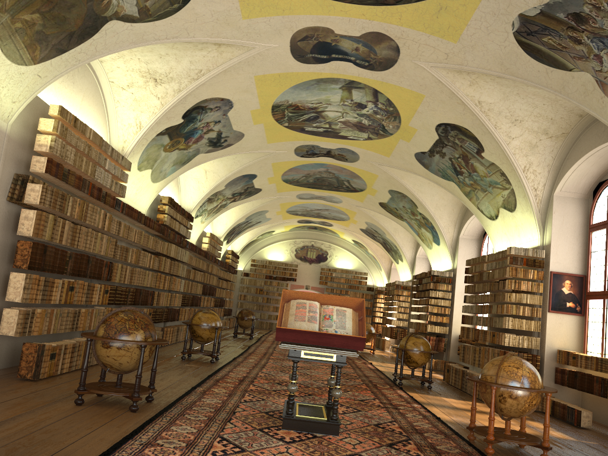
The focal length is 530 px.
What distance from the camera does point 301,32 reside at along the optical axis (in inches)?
436

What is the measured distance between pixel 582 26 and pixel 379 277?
30951mm

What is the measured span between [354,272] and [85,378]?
102 feet

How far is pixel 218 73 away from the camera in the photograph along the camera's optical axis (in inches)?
484

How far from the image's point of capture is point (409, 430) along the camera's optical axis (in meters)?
8.28

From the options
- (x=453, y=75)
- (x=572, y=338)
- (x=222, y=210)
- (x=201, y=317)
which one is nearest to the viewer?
(x=453, y=75)

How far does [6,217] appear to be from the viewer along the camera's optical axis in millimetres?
9194

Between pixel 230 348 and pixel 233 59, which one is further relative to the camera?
pixel 230 348

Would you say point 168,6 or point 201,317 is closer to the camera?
point 168,6

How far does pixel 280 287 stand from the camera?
3839cm

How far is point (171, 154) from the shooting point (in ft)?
50.8

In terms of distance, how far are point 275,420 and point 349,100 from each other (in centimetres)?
935

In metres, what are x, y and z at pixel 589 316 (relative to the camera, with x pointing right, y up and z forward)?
(6.77, -1.86, 12.50)

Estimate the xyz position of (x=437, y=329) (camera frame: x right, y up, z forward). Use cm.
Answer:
(517, -354, 2043)

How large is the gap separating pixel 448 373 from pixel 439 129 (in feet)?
23.7

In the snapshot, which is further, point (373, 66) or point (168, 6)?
point (373, 66)

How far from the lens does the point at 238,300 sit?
38.2 meters

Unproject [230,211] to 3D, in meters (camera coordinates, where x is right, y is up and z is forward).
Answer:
(-3.96, 1.47, 28.17)

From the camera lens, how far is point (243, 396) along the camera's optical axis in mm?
9510

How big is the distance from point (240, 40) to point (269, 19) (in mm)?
944

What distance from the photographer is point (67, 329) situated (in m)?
10.7

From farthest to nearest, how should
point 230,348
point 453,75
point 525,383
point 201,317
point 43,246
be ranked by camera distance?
1. point 230,348
2. point 201,317
3. point 453,75
4. point 43,246
5. point 525,383

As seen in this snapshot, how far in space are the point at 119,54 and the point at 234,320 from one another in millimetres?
24565
